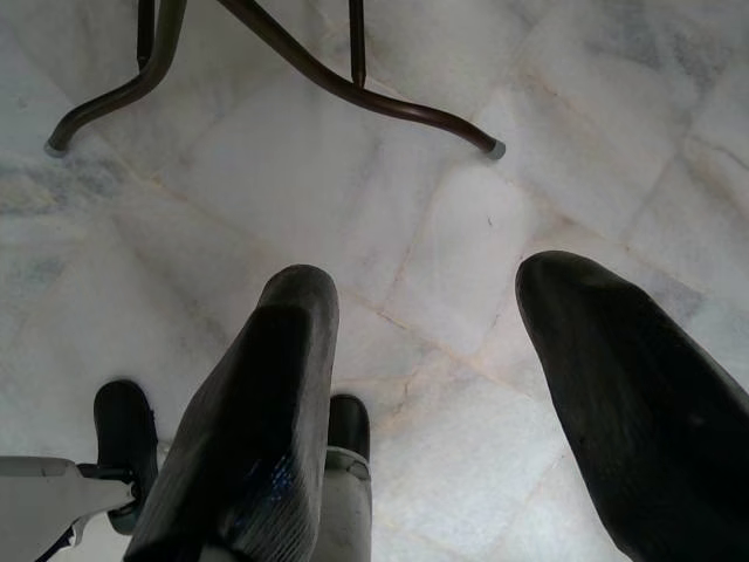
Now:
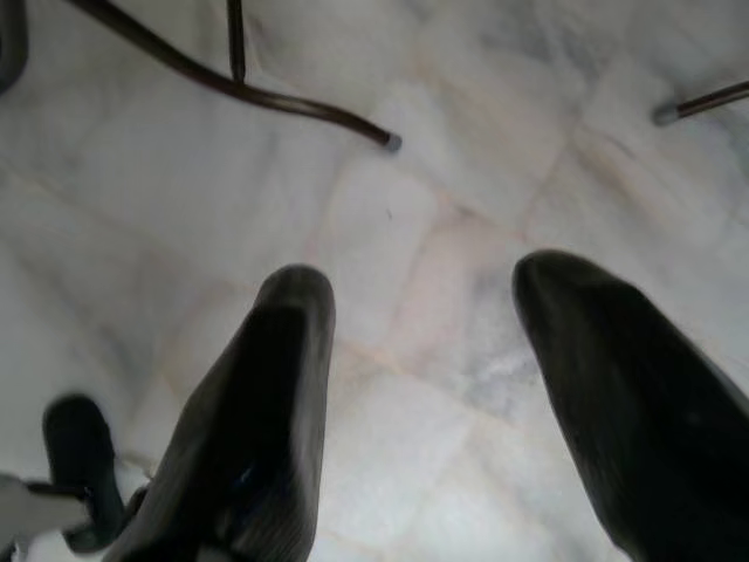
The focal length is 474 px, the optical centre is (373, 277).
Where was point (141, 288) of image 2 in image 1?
[247, 284]
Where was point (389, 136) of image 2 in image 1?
[494, 142]
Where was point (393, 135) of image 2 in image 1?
[498, 141]
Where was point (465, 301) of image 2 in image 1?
hidden
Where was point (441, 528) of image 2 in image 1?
[532, 541]
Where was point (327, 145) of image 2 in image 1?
[430, 150]
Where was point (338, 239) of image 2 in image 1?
[439, 244]
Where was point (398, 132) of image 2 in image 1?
[501, 139]
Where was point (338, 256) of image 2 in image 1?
[438, 262]
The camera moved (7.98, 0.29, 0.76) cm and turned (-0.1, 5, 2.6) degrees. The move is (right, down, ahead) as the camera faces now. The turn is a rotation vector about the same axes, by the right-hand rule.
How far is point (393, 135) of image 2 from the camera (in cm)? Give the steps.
Match in image 1: (498, 141)
Lens distortion: small
Corrected for the turn = (498, 141) rotated by (0.1, -5, -2.6) degrees = (449, 138)
Shift in x = 449 - 393 = 56 px
Pixels from centre = 449 - 373 = 76 px
Depth = (focal length × move right - pixels from centre × move ahead) / shift = (474 × 7.98 - 76 × 0.76) / 56 = (3782.52 - 57.76) / 56 = 3724.76 / 56 = 66.5 cm
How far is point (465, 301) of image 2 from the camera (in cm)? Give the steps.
Match in image 1: hidden, so can't triangulate
Depth ≈ 66.6 cm
